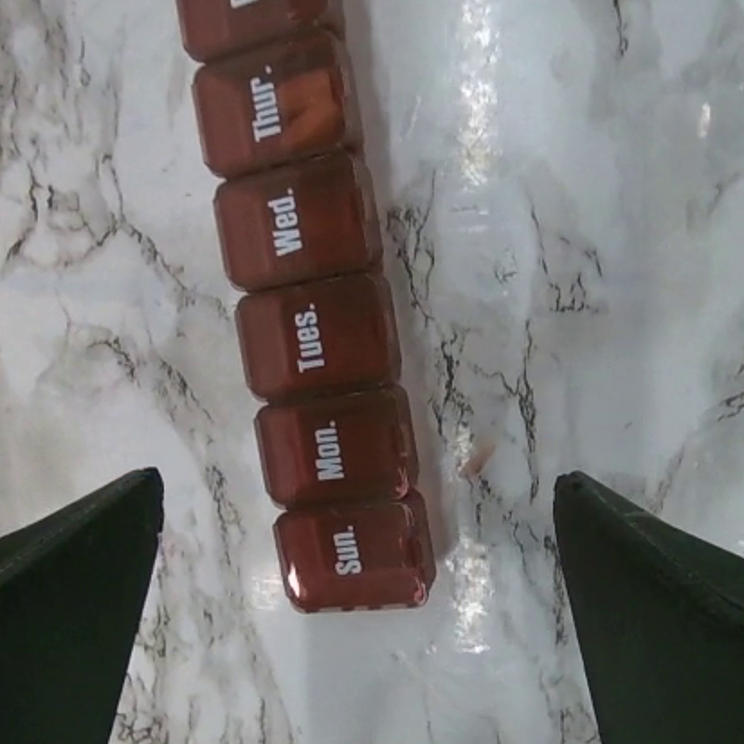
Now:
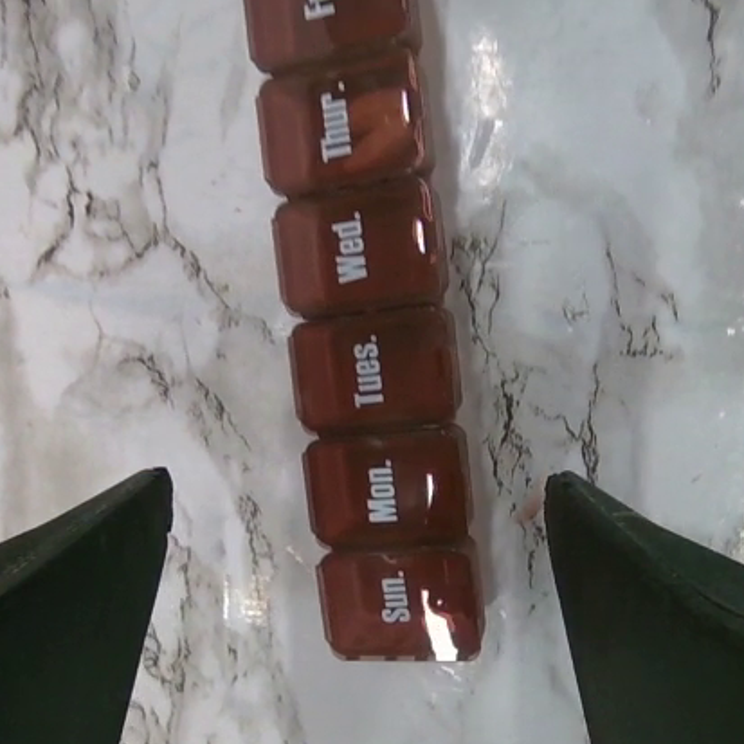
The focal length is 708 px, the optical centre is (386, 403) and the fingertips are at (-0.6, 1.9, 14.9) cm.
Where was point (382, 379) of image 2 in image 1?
[322, 344]
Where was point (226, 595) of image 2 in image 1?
[198, 562]
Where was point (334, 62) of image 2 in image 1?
[261, 47]
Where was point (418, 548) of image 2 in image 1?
[366, 503]
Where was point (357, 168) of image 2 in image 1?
[289, 147]
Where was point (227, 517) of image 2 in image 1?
[196, 488]
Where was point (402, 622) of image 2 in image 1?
[355, 573]
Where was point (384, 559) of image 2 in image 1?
[333, 514]
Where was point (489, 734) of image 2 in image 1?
[449, 680]
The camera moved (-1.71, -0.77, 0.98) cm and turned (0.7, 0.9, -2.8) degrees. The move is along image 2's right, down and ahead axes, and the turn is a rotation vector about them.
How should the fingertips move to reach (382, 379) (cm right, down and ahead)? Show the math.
In image 1: (322, 344)
Lens distortion: small
Corrected for the turn = (322, 344) rotated by (-0.7, -0.9, 2.8) degrees = (314, 349)
Shift in x = 314 - 382 = -68 px
Pixels from centre = 314 - 386 = -72 px
Depth = (focal length · move right - pixels from centre · move ahead) / shift = (708 · (-1.71) - (-72) · 0.98) / (-68) = (-1210.68 - (-70.56)) / (-68) = -1140.12 / (-68) = 16.8 cm
Right of the camera = (x - centre x) · depth / focal length = (382 - 386) · 16.8 / 708 = -0.1 cm
Down from the camera = (y - centre y) · depth / focal length = (379 - 403) · 16.8 / 708 = -0.6 cm
Offset = (right, down, depth) - fingertips = (-0.1, -0.6, 16.8) - (-0.6, 1.9, 14.9) = (0.5, -2.5, 1.9) cm
Between the fingers? no
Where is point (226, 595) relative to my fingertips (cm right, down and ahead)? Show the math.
In image 1: (198, 562)
Lens distortion: small
Corrected for the turn = (198, 562) rotated by (-0.7, -0.9, 2.8) degrees = (178, 562)
Shift in x = 178 - 226 = -48 px
Pixels from centre = 178 - 386 = -208 px
Depth = (focal length · move right - pixels from centre · move ahead) / shift = (708 · (-1.71) - (-208) · 0.98) / (-48) = (-1210.68 - (-203.84)) / (-48) = -1006.84 / (-48) = 21.0 cm
Right of the camera = (x - centre x) · depth / focal length = (226 - 386) · 21.0 / 708 = -4.7 cm
Down from the camera = (y - centre y) · depth / focal length = (595 - 403) · 21.0 / 708 = 5.7 cm
Offset = (right, down, depth) - fingertips = (-4.7, 5.7, 21.0) - (-0.6, 1.9, 14.9) = (-4.1, 3.8, 6.1) cm
Between the fingers? no
